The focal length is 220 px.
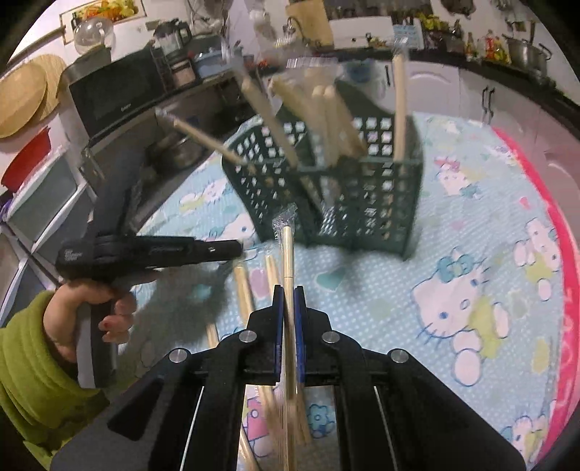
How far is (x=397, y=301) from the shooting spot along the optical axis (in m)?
0.177

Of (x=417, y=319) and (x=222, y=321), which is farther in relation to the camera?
(x=222, y=321)

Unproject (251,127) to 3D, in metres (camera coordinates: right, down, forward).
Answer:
(-0.042, -0.126, 0.229)

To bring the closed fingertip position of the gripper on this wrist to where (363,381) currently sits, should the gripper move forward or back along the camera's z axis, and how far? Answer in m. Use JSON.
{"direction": "back", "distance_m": 0.076}

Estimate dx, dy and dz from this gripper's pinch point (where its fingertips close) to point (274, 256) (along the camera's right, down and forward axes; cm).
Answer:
(-1.7, -1.6, 12.2)

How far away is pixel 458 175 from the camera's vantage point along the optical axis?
10.27 inches

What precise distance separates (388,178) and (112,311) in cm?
25.2

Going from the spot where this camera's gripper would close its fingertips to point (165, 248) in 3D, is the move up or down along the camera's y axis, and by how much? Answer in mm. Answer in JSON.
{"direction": "up", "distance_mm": 29}

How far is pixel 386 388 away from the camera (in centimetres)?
5.6

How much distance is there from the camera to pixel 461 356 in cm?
12.2

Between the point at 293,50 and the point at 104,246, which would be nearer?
the point at 104,246

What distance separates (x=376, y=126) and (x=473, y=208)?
0.172 m

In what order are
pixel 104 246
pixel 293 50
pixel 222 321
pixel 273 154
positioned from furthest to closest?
pixel 293 50 > pixel 273 154 > pixel 222 321 > pixel 104 246

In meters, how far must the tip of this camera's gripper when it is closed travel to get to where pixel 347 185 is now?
0.102

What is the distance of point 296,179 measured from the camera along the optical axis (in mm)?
189

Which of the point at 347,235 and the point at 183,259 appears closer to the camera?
the point at 183,259

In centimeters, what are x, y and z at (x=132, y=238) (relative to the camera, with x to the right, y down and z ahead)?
(-11.5, 0.1, 13.4)

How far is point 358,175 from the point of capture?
16.2cm

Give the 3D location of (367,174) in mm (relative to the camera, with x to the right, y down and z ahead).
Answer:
(60, -48, 158)

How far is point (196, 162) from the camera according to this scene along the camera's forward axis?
37.93 inches

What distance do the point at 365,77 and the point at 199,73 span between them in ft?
2.959

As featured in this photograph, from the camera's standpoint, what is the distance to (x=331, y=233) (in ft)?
0.760

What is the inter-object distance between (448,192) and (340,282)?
0.204 m

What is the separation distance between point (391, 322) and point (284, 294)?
0.364 ft

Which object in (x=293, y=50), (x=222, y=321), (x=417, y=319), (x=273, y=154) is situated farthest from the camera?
(x=293, y=50)

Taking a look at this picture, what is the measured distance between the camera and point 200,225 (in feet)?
1.098

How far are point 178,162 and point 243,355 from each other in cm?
105.1
